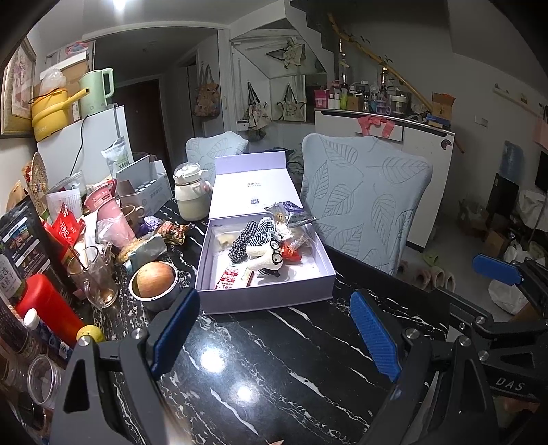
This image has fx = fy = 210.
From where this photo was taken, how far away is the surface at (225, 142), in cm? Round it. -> 77
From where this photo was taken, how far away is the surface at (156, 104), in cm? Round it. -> 282
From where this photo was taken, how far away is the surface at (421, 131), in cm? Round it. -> 107
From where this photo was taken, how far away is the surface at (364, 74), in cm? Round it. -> 141
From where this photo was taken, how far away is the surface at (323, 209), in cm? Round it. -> 70
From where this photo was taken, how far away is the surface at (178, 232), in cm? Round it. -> 49
